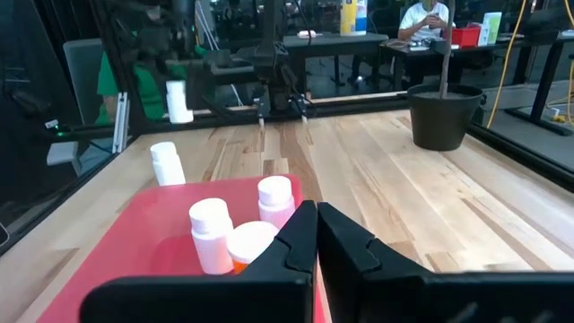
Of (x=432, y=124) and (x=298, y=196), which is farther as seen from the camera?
(x=432, y=124)

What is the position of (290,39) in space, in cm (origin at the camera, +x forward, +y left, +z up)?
(136.0, 1.1, 58.5)

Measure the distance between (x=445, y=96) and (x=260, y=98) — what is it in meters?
0.473

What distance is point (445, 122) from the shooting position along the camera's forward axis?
493mm

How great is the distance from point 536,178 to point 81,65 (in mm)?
1858

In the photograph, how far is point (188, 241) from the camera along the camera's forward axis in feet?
1.151

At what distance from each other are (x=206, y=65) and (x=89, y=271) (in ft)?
1.220

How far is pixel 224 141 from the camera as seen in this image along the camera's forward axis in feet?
2.195

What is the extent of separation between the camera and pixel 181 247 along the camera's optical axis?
1.127ft

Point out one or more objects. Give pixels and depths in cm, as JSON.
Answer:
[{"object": "table", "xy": [359, 197], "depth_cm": 41.2}]

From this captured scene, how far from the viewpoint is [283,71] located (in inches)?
27.16

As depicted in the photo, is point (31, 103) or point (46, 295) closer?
point (46, 295)

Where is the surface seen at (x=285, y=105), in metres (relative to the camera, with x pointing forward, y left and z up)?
(0.739, 0.017, 0.150)

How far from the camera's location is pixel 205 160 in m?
0.576

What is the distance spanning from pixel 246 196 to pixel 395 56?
3.229m

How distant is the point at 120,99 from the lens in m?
0.699

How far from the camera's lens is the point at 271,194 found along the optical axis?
305 millimetres

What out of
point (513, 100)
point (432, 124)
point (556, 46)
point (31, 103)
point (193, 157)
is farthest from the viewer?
point (513, 100)
